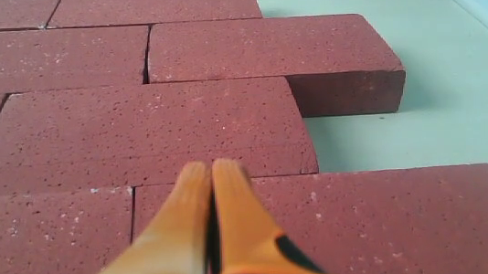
I need to move sideways to line up with the brick at <340, 67>, and the move is 0.117 metres right.
Along the gripper's pointing direction, the brick at <340, 67> lies ahead of the fingertips by 0.288 metres.
